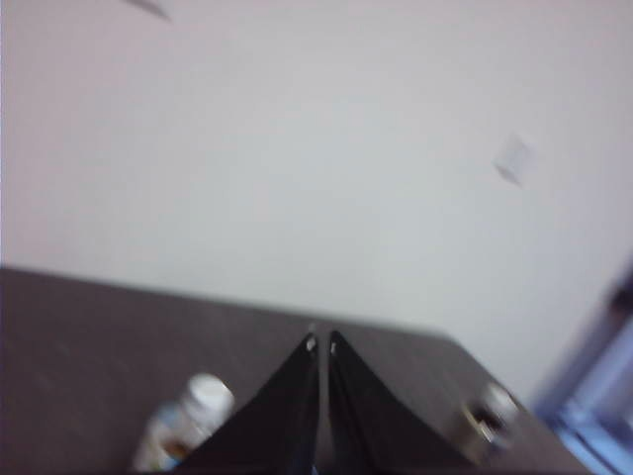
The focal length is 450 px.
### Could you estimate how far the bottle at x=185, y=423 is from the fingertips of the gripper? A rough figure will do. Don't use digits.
Twenty-six centimetres.

